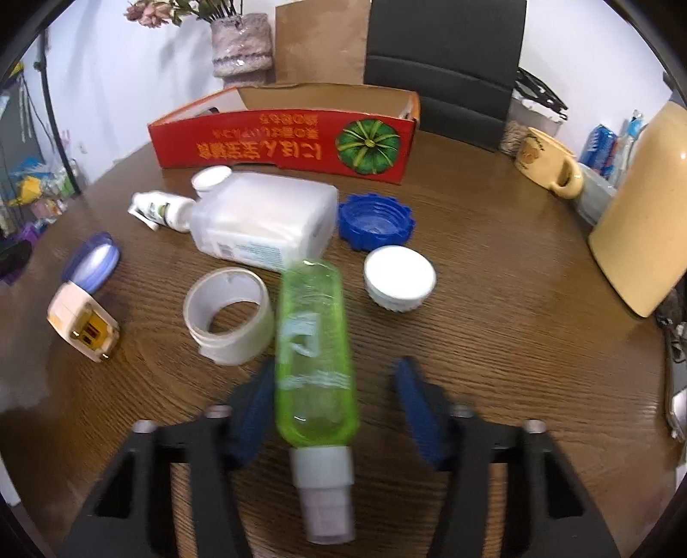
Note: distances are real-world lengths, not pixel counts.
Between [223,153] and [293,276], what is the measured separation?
0.22 meters

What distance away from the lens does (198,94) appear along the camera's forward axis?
20.14 inches

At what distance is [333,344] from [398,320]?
0.178 ft

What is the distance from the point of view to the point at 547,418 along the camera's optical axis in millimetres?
106

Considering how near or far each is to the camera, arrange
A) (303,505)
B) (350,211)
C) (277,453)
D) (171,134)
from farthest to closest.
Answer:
(171,134)
(350,211)
(277,453)
(303,505)

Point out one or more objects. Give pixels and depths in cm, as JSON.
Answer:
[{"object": "green spray bottle", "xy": [315, 348], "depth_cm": 10.3}, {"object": "white tape roll", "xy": [227, 313], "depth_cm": 14.5}]

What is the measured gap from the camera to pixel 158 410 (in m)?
0.10

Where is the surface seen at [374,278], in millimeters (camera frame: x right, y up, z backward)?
(19, 7, -144)

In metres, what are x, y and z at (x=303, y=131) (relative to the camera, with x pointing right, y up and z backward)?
(-0.034, 0.149, -0.213)

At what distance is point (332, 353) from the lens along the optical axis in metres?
0.10

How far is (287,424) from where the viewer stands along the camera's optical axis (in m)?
0.09

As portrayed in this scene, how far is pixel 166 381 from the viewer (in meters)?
0.12

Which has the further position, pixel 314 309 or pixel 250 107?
pixel 250 107

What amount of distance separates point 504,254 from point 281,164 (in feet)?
0.76

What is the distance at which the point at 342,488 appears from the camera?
7.7 cm

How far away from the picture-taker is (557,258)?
193 mm

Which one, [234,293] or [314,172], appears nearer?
[234,293]

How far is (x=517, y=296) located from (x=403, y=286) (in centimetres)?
9.8
